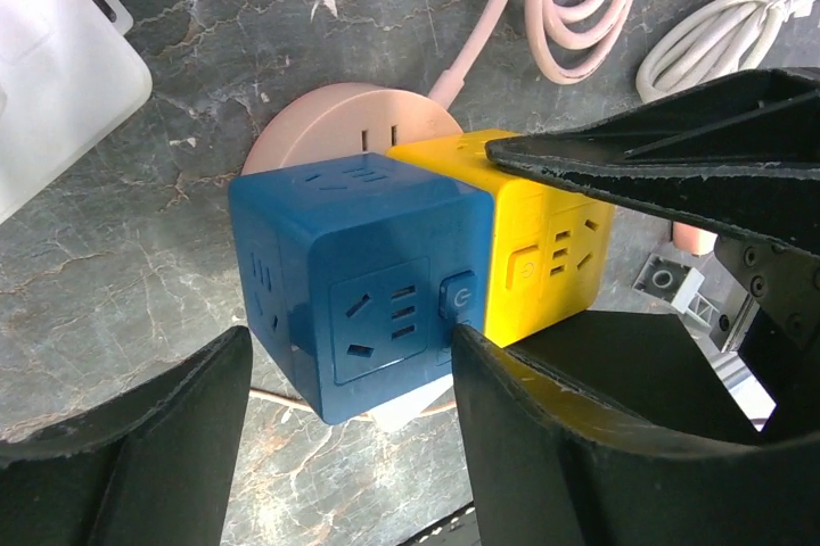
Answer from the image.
Q1. Which way must you shift to be aligned with the yellow cube socket at (554,224): left or right?
A1. right

Q2. So how far away from us is the blue cube socket at (362,232) in this picture? In cm, please. Leave out the unit.
A2. 11.6

Q3. How much reach is still needed along the approach axis to get level with the yellow cube socket at (554,224)? In cm, please. Leave out the unit.
A3. 3.0

Q4. what's the side-to-side gap from the fingers to the blue cube socket at (362,232)
In cm, please. Leave out the unit. Use signs: + is right.
A4. 0.4

